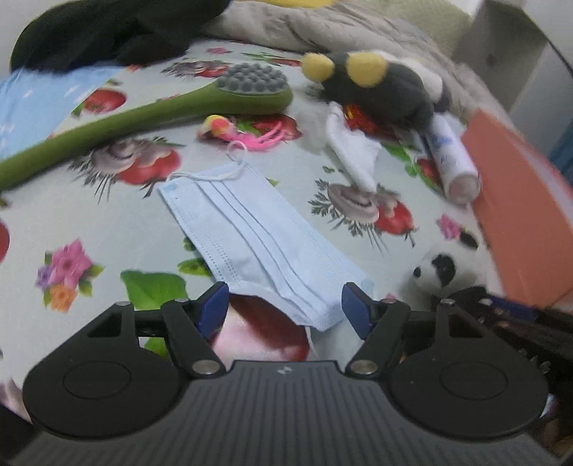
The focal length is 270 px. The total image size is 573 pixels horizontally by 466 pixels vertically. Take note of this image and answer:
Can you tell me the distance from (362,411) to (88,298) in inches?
7.04

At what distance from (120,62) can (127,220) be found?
36.6cm

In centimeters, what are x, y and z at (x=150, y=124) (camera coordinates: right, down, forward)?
(-15.0, -11.3, 25.7)

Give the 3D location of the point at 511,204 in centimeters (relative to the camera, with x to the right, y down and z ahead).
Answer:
(30.0, -2.7, 25.9)

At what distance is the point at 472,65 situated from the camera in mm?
1438

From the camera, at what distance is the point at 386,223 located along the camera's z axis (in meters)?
0.26

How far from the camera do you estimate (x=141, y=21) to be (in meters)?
0.32

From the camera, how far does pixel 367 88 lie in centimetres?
32.0

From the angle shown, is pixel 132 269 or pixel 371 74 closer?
pixel 132 269

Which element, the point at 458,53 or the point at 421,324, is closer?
the point at 421,324

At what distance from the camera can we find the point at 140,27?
327 millimetres

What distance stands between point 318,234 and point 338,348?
95 millimetres

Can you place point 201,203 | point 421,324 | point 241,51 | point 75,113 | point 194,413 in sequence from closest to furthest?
1. point 194,413
2. point 421,324
3. point 201,203
4. point 75,113
5. point 241,51

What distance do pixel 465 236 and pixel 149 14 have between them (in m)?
0.58

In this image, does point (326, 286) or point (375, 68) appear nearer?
point (326, 286)

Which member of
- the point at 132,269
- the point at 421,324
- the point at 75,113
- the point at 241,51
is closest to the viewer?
the point at 421,324

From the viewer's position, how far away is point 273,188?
24.7 cm

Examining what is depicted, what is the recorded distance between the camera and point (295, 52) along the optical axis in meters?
0.57

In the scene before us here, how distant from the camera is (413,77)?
0.32 meters

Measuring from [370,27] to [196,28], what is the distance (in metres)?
0.68

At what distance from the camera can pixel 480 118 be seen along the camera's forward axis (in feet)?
1.12

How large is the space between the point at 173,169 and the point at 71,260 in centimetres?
12.8

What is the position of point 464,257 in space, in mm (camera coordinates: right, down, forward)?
(135, 24, 169)
